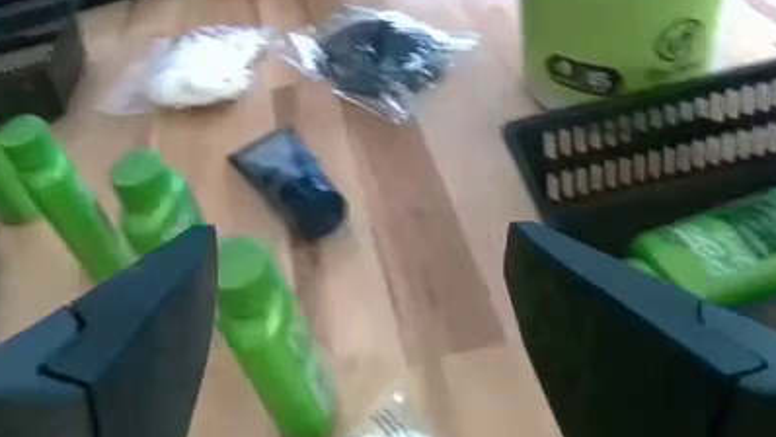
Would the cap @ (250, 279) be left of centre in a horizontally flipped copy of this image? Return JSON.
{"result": "no"}

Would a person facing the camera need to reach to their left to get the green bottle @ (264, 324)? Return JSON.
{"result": "no"}

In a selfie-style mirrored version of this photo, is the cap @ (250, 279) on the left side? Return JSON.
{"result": "no"}

